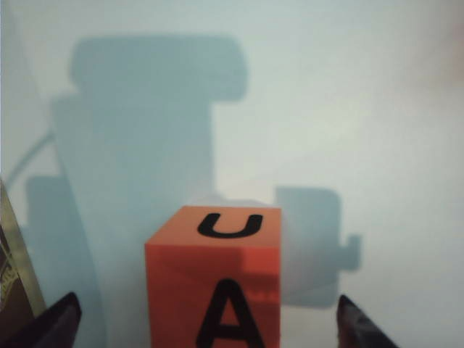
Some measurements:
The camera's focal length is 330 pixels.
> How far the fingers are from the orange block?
~29 mm
